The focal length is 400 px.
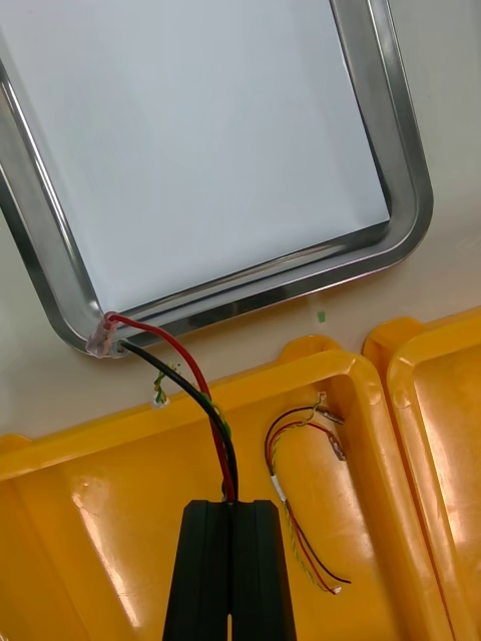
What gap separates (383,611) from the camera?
33.7 cm

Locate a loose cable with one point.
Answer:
(284, 496)

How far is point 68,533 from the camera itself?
32.6 cm

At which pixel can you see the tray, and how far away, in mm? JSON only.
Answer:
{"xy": [407, 215], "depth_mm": 251}

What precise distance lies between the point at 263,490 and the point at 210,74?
0.995 feet

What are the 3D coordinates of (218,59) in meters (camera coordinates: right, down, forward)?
(-0.008, -0.169, 0.253)

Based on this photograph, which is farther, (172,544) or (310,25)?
(172,544)

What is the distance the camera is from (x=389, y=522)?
0.259 metres

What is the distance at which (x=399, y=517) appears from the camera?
9.70 inches

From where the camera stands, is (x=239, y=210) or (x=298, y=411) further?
(x=298, y=411)

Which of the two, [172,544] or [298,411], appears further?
[172,544]

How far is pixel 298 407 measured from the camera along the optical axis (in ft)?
0.982

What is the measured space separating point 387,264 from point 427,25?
15.7cm

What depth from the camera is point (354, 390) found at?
23.3 centimetres

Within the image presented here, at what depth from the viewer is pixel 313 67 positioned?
0.829ft

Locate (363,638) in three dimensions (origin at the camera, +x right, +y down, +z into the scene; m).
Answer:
(0.115, 0.279, 0.343)

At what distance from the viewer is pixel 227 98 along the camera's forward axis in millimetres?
258

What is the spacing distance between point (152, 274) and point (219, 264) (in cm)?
4.8

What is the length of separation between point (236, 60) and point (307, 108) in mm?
55
